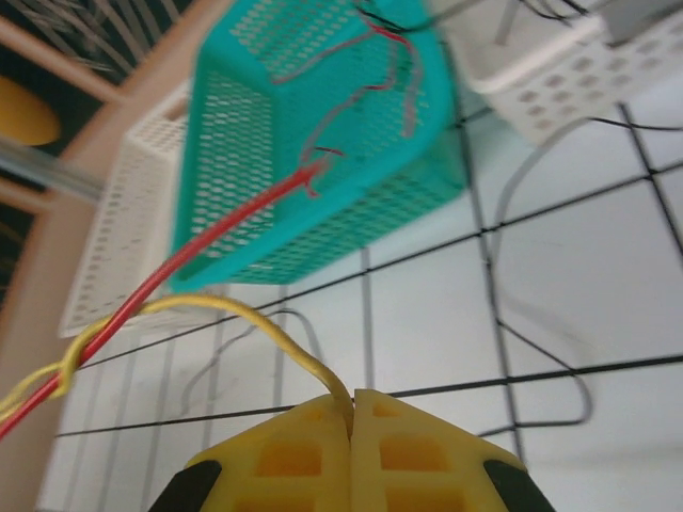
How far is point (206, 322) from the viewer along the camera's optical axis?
468mm

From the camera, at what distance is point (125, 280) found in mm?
625

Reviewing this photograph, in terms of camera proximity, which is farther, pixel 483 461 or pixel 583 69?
pixel 583 69

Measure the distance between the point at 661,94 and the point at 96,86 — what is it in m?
0.742

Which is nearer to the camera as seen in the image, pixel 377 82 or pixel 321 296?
pixel 321 296

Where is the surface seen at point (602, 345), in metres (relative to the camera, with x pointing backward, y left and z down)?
(-0.221, -0.138, 0.045)

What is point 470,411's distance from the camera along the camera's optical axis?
10.02 inches

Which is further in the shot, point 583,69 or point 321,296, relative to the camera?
point 321,296

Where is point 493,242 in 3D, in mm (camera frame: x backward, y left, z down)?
(-282, -102, -12)

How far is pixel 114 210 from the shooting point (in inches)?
24.81

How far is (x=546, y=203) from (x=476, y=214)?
0.155 feet

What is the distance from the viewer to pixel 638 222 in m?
0.229

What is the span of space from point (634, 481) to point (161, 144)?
0.710 m

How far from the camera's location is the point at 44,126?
742 millimetres

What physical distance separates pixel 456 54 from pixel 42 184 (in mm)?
871

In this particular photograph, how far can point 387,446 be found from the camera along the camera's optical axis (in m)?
0.070

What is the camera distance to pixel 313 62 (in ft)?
1.647

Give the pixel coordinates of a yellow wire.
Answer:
(229, 304)
